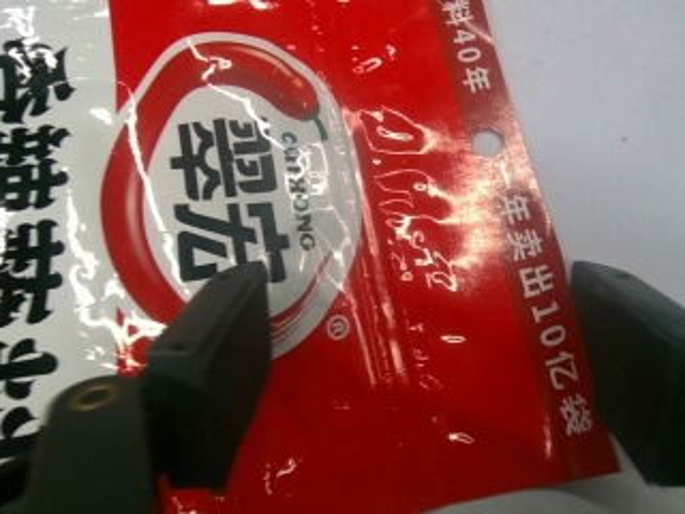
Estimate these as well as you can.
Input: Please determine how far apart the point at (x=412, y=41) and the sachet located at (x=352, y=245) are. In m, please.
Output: About 0.064 meters
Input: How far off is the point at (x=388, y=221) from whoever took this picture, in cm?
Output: About 11.9 centimeters
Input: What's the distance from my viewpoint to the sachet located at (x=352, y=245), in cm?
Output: About 11.8 centimeters
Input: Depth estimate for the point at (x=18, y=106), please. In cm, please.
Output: About 13.4 centimeters
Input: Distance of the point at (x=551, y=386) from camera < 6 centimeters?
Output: No
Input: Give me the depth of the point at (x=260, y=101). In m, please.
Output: About 0.131 meters
